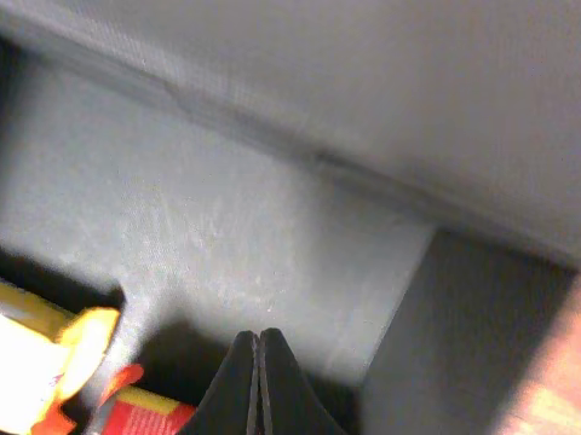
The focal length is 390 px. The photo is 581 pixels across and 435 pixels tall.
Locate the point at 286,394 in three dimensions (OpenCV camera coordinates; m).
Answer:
(-0.001, 0.028, 0.063)

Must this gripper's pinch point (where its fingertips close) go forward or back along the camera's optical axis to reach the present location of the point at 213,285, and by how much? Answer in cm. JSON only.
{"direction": "forward", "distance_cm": 8.1}

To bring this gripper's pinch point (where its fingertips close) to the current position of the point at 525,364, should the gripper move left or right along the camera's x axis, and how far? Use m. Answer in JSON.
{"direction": "right", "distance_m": 0.073}

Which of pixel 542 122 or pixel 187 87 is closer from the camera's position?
pixel 187 87

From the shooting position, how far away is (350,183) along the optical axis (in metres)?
0.178

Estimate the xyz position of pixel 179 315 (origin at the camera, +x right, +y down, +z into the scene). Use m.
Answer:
(-0.050, 0.045, 0.174)

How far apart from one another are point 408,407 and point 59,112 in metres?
0.182

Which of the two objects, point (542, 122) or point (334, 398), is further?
point (334, 398)

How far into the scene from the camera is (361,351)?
0.190m

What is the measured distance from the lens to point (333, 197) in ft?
0.585

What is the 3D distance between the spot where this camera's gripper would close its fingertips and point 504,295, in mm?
84

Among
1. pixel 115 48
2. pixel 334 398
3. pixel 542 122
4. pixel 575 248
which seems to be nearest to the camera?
pixel 115 48

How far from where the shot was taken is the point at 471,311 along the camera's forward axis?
0.140m

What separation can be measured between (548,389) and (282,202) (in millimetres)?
168

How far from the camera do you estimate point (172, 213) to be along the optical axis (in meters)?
0.169

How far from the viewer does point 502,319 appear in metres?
0.126

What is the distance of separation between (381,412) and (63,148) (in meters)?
0.173

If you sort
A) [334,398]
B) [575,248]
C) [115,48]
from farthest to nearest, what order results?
[334,398] → [575,248] → [115,48]

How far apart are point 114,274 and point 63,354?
0.038 m

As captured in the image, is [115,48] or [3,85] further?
[3,85]

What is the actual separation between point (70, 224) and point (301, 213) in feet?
0.334

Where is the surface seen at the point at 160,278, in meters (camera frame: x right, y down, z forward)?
(-0.058, 0.027, 0.171)

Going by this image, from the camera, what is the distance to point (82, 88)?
0.513 feet

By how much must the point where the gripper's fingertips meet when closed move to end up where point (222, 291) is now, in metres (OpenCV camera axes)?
(-0.022, -0.001, 0.082)

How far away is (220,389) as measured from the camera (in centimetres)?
6.4

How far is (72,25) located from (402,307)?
16.5cm

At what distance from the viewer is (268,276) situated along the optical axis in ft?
0.585
